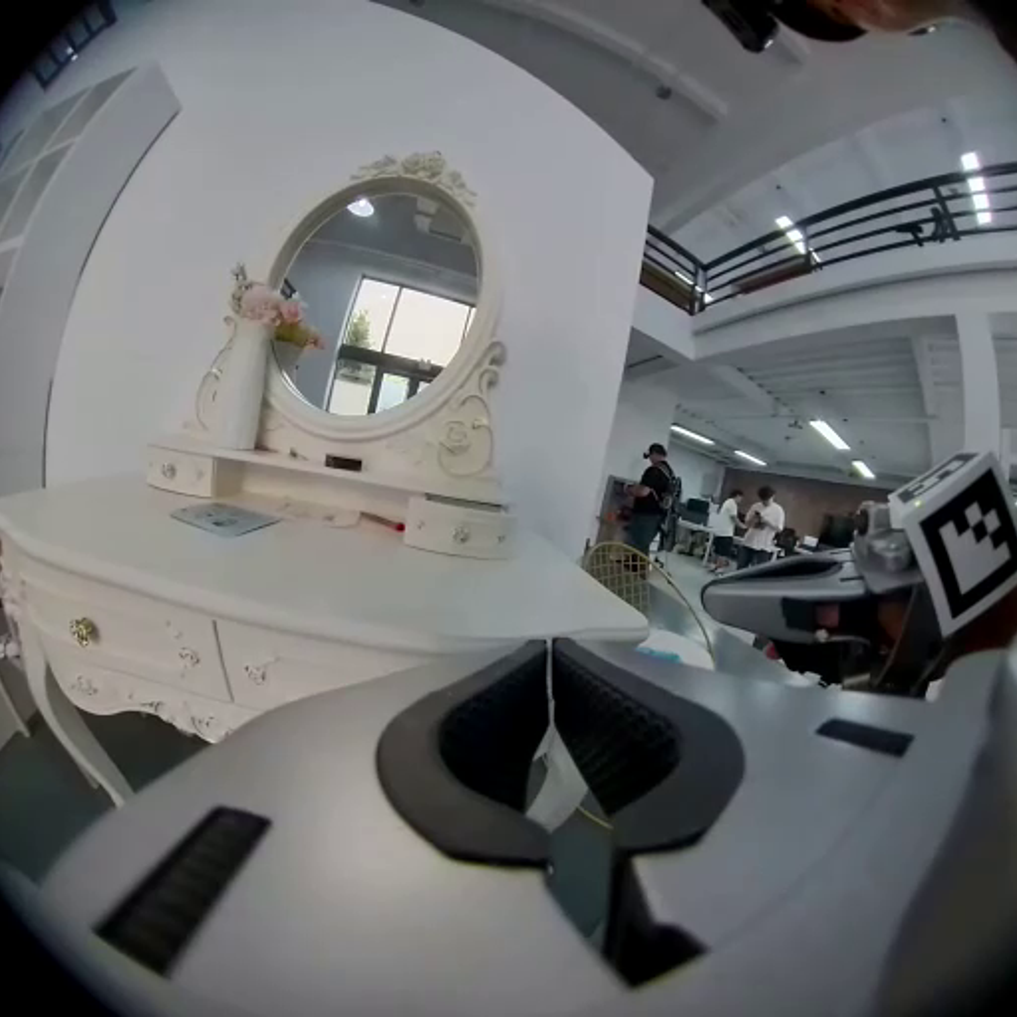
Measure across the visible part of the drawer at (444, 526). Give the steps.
Real span ≈ 16.1 cm
Endpoints: (406, 521), (509, 535)
Span in the image = √((509 - 406)² + (535 - 521)²) = 104 px
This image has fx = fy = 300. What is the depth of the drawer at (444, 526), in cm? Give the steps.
Depth = focal length × real span / span in the image = 300 × 16.1 / 104 = 46.4 cm
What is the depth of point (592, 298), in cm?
70.4
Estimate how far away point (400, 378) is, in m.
0.589
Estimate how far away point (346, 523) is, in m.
0.454
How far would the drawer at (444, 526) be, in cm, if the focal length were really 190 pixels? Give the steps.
Depth = focal length × real span / span in the image = 190 × 16.1 / 104 = 29.4 cm
